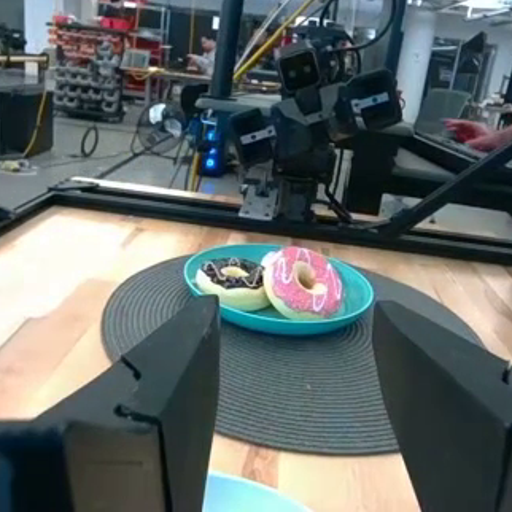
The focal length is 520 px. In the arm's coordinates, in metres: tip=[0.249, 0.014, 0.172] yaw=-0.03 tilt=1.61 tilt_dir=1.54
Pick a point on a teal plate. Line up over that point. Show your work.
Teal plate: pixel (356, 309)
Where the gripper would land: below the picture
Gap right in the picture ≈ 0.103 m
Gap up in the picture ≈ 0.346 m
Picture right, in the arm's axes = (cos(yaw), sin(yaw)) = (cos(-0.03), sin(-0.03)) = (1.000, -0.030)
Picture up, in the arm's axes = (-sin(yaw), cos(yaw)) = (0.030, 1.000)
Move = gap right * picture right + gap up * picture up = 0.103 * (1.000, -0.030) + 0.346 * (0.030, 1.000) = (0.113, 0.343) m
New position = tip + move = (0.249, 0.014) + (0.113, 0.343) = (0.362, 0.357) m
Length of the move = sqrt(0.113^2 + 0.343^2) = 0.361 m
Lined up to begin with (within 0.02 m)? 0.361 >= 0.02, so no
